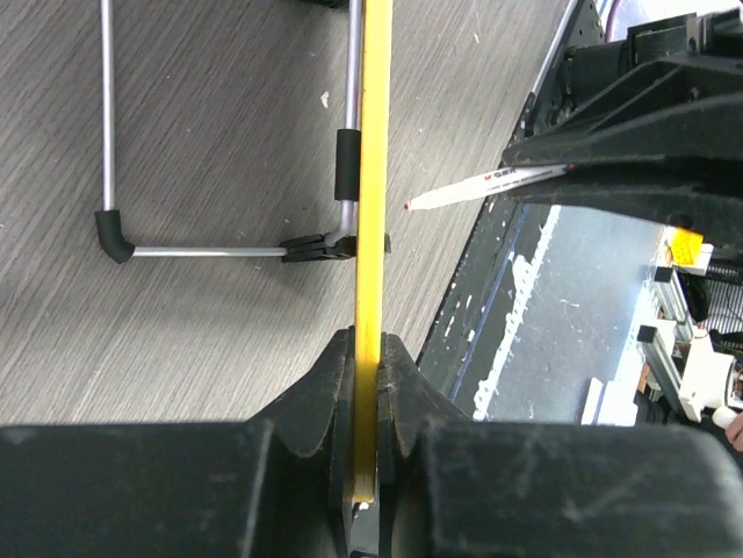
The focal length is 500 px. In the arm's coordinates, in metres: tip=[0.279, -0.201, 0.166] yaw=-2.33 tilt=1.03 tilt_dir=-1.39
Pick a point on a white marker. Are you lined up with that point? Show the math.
White marker: at (485, 185)
Where the gripper would land if lowered vertically: (158, 294)
Error right in the image ≈ 0.108 m
Error up in the image ≈ 0.054 m
Image right, in the arm's axes = (cos(yaw), sin(yaw)) = (cos(-2.33), sin(-2.33)) = (-0.688, -0.725)
Image up, in the arm's axes = (-sin(yaw), cos(yaw)) = (0.725, -0.688)
Move = error right * image right + error up * image up = 0.108 * (-0.688, -0.725) + 0.054 * (0.725, -0.688) = (-0.035, -0.115) m
Goal = tip + move = (0.279, -0.201) + (-0.035, -0.115) = (0.244, -0.316) m
Distance to move = sqrt((-0.035)^2 + (-0.115)^2) = 0.120 m
Lined up (within 0.02 m)? 0.120 >= 0.02, so no
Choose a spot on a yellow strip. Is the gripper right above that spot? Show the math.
Yellow strip: at (376, 80)
Where the gripper would land if lowered vertically: (158, 294)
Error right in the image ≈ -0.020 m, ignoring height (the point only appears right of the landing spot because of the viewpoint)
Error up in the image ≈ 0.065 m
Image right, in the arm's axes = (cos(yaw), sin(yaw)) = (cos(-2.33), sin(-2.33)) = (-0.688, -0.725)
Image up, in the arm's axes = (-sin(yaw), cos(yaw)) = (0.725, -0.688)
Move = error right * image right + error up * image up = -0.020 * (-0.688, -0.725) + 0.065 * (0.725, -0.688) = (0.061, -0.030) m
Goal = tip + move = (0.279, -0.201) + (0.061, -0.030) = (0.340, -0.231) m
Distance to move = sqrt(0.061^2 + (-0.030)^2) = 0.068 m
Lined up (within 0.02 m)? 0.068 >= 0.02, so no
